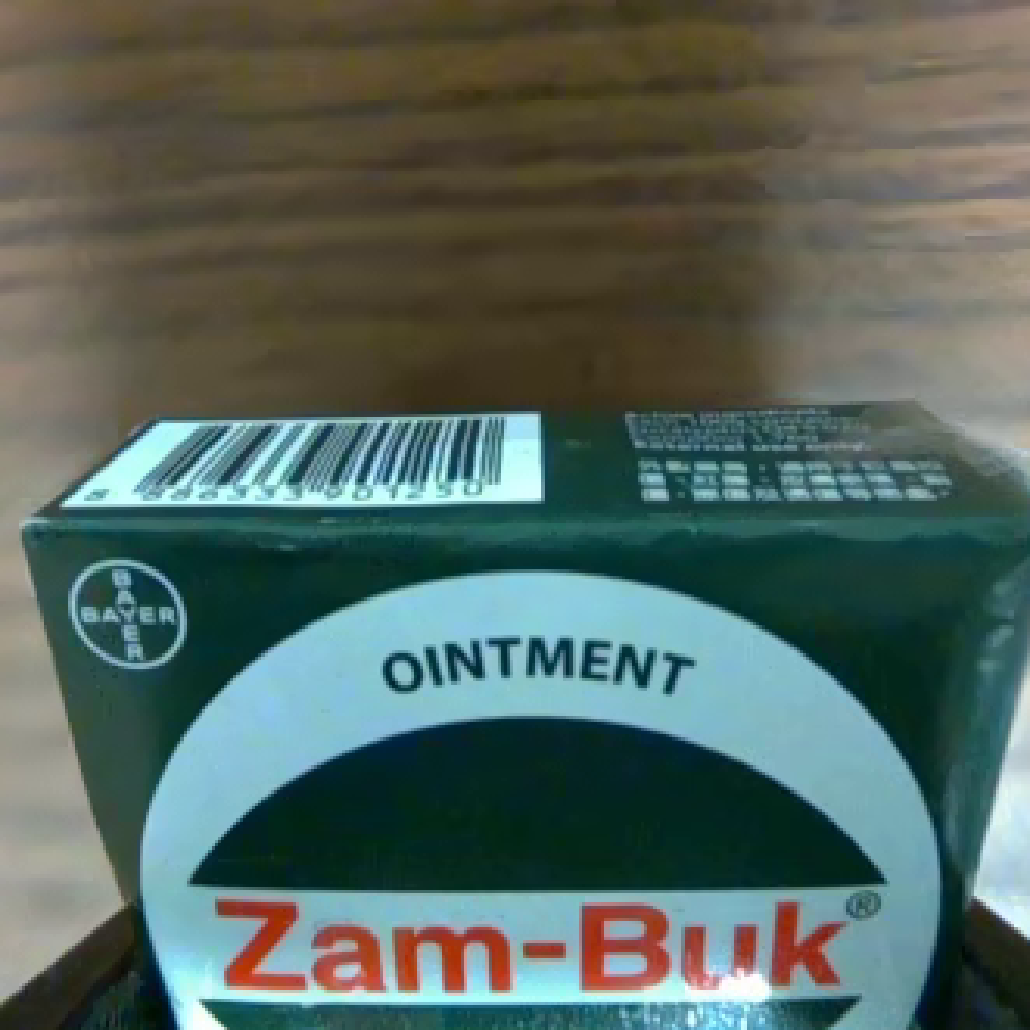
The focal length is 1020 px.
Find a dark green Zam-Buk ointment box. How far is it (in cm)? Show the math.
Pixel: (549, 782)
Edge pixels: (82, 762), (1000, 762)
Span in the image = 1000 − 82 = 918 px
Physical span ≈ 6.0 cm
Distance from the camera = focal length × physical span / span in the image = 1020 × 6.0 / 918 = 6.7 cm
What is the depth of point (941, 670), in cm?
6.3
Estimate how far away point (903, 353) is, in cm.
10.7
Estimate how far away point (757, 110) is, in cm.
9.7
